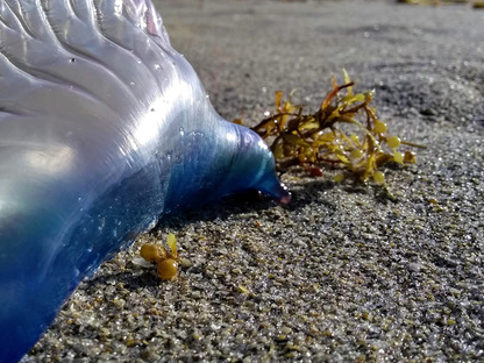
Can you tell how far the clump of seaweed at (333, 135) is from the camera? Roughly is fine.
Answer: about 33 centimeters
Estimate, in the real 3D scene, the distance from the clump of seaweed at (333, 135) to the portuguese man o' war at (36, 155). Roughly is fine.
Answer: about 12 centimeters
